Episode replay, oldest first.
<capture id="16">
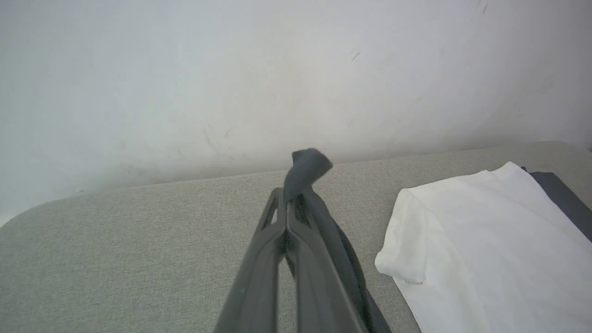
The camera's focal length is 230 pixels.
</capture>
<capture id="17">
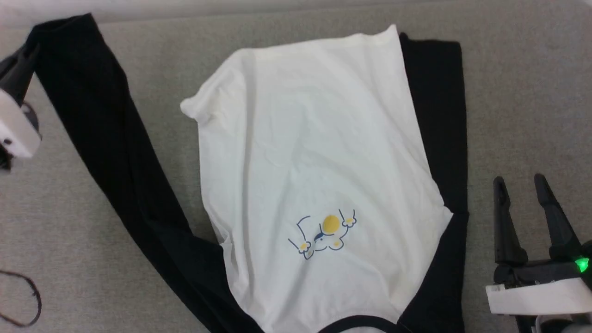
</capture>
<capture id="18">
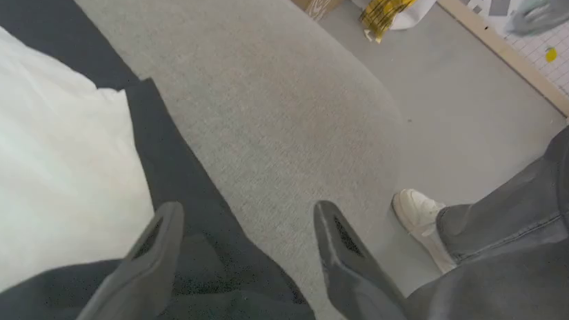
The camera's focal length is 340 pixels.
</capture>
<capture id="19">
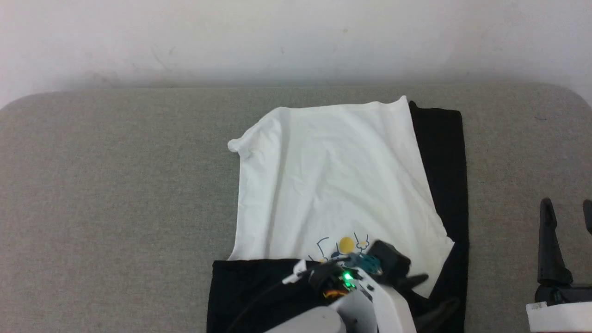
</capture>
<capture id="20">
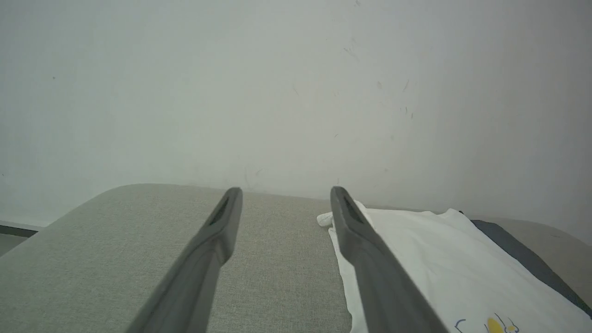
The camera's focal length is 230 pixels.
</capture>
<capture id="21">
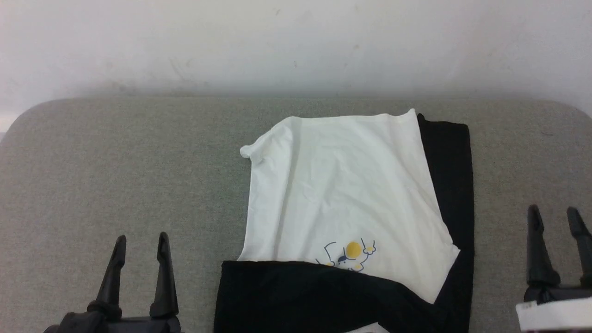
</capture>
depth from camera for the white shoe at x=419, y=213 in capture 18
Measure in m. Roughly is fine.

0.93

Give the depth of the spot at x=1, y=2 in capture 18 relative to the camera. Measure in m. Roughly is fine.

0.19

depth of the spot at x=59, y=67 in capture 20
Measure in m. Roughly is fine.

0.55

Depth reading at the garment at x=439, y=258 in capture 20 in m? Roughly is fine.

0.32

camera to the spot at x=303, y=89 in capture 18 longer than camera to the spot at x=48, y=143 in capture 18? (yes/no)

Yes

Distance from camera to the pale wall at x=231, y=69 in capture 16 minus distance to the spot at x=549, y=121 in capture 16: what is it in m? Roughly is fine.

-0.21

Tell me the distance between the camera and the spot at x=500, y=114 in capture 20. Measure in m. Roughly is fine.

0.56

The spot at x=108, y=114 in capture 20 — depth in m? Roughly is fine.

0.59

